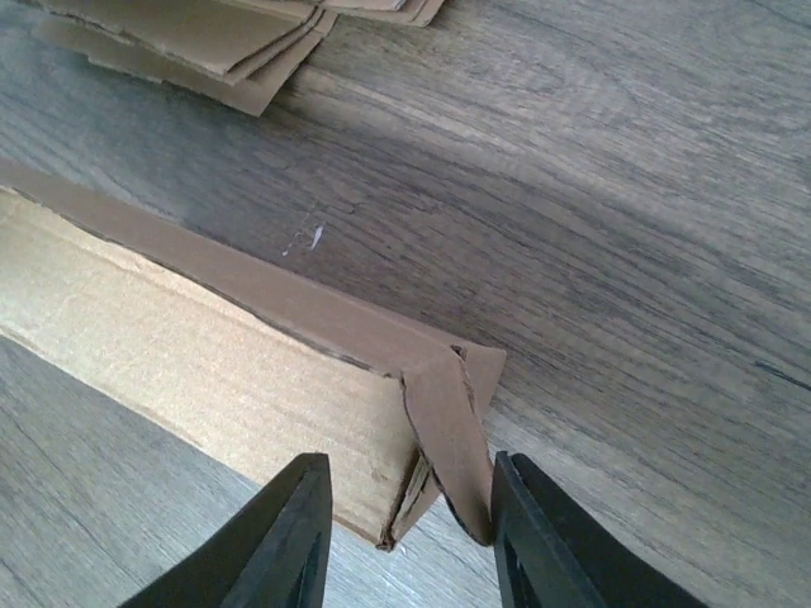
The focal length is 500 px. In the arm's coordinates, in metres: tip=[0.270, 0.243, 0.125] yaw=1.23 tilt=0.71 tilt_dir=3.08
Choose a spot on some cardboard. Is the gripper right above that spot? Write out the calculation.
Cardboard: pixel (260, 364)
Where the gripper would land: (428, 473)
Offset right in the picture ≈ -0.043 m
Offset up in the picture ≈ 0.026 m
Picture right, in the arm's axes = (cos(yaw), sin(yaw)) = (cos(1.23), sin(1.23)) = (0.334, 0.942)
Picture up, in the arm's axes = (-sin(yaw), cos(yaw)) = (-0.942, 0.334)
Move = offset right × picture right + offset up × picture up = -0.043 × (0.334, 0.942) + 0.026 × (-0.942, 0.334) = (-0.039, -0.032) m
Goal = tip + move = (0.270, 0.243) + (-0.039, -0.032) = (0.231, 0.211) m
Distance to move = √((-0.039)² + (-0.032)²) = 0.050 m
Lined up (within 0.02 m)? 0.050 ≥ 0.02, so no
